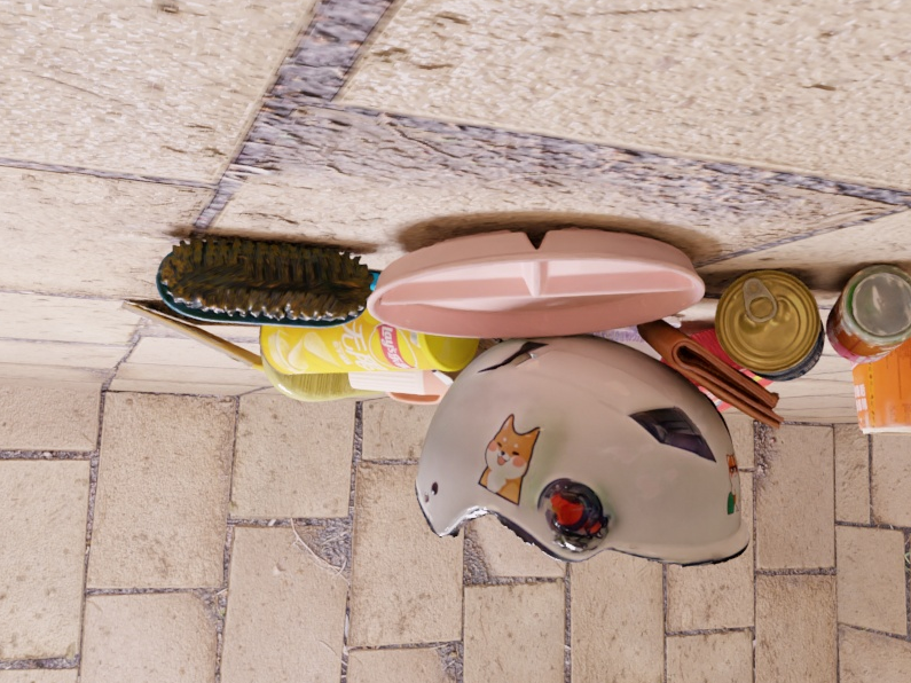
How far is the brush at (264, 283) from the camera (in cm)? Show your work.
Opposite edges: (157, 273), (371, 291)
Real span across the line of sight ≈ 14.9 cm
Span in pixels = sqrt((371 - 157)^2 + (291 - 273)^2) = 215 px
Focal length ≈ 1050 px
Depth = focal length * real span / span in pixels = 1050 * 14.9 / 215 = 72.8 cm
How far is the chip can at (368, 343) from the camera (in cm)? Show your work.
Opposite edges: (260, 344), (478, 340)
Real span across the line of sight ≈ 19.4 cm
Span in pixels = sqrt((478 - 260)^2 + (344 - 340)^2) = 218 px
Depth = focal length * real span / span in pixels = 1050 * 19.4 / 218 = 93.4 cm
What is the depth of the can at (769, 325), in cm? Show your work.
Opposite edges: (769, 269), (769, 380)
Real span across the line of sight ≈ 8.5 cm
Span in pixels = 380 - 269 = 111 px
Depth = focal length * real span / span in pixels = 1050 * 8.5 / 111 = 80.4 cm
